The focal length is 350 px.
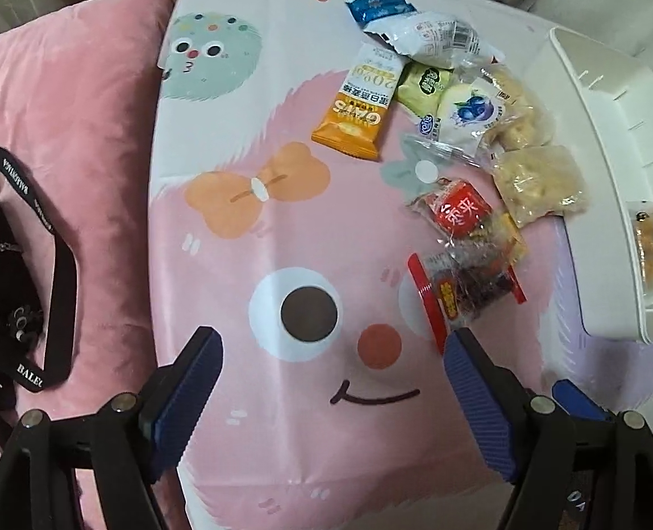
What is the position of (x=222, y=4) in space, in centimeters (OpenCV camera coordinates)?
(-11.0, -26.9, 27.8)

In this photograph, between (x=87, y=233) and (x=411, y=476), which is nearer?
(x=411, y=476)

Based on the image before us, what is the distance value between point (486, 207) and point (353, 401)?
17.4cm

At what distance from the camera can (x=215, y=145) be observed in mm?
259

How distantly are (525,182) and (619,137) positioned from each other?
280 millimetres

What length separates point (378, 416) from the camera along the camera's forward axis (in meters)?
0.248

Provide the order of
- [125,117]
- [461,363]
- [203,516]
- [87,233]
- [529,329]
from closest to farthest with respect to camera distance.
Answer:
[461,363] < [203,516] < [529,329] < [87,233] < [125,117]

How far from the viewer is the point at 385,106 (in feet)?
0.848

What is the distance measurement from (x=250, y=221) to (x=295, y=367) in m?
0.112

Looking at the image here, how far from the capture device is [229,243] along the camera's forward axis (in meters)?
0.251

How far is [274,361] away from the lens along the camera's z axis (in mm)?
244

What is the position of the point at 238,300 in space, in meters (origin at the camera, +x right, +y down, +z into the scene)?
(-0.064, 0.026, 0.247)

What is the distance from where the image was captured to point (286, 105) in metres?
0.270

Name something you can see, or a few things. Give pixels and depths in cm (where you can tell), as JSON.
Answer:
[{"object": "table", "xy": [229, 289], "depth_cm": 24.7}, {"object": "white bin", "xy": [616, 175]}, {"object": "orange bar", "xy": [360, 113], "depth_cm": 25.8}, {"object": "blue pack", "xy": [380, 8], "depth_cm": 27.4}, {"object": "red pack", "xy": [457, 212], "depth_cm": 23.7}, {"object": "pink bedding", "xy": [65, 96], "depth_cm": 35.9}]

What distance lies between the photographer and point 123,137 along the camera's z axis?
387 mm

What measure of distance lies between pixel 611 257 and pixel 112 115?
1.943 ft

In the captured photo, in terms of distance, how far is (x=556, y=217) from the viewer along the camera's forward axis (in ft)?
0.961

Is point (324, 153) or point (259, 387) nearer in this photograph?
point (259, 387)
